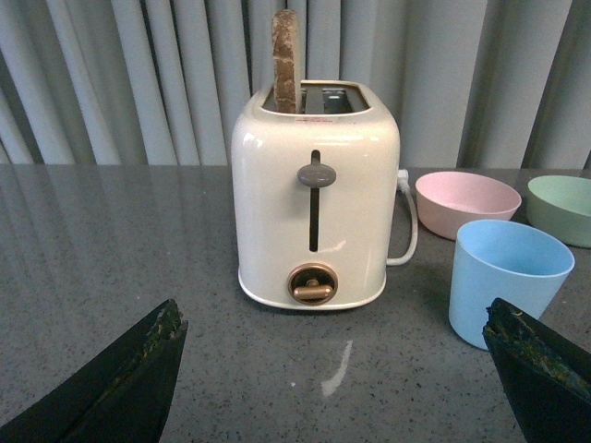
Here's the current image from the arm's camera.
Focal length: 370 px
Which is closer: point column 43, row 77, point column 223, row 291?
point column 223, row 291
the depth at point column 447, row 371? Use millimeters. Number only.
268
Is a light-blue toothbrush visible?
No.
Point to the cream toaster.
column 314, row 212
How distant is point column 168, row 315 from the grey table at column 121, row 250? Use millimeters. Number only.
361
